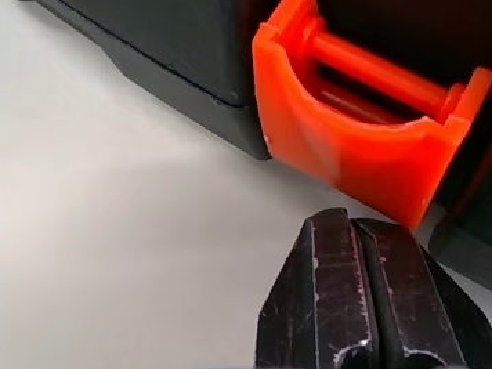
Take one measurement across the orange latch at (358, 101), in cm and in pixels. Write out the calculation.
Physical span ≈ 2.6 cm
Edge pixels: (253, 46), (454, 152)
Apparent span = √((454 − 253)² + (152 − 46)²) = 227 px
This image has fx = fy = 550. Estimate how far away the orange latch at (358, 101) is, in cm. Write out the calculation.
Distance = focal length × physical span ÷ apparent span = 550 × 2.6 ÷ 227 = 6.3 cm
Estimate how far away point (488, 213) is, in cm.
6.9
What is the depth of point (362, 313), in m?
0.065
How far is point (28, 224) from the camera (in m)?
0.112
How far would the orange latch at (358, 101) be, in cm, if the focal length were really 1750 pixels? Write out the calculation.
Distance = focal length × physical span ÷ apparent span = 1750 × 2.6 ÷ 227 = 20.0 cm
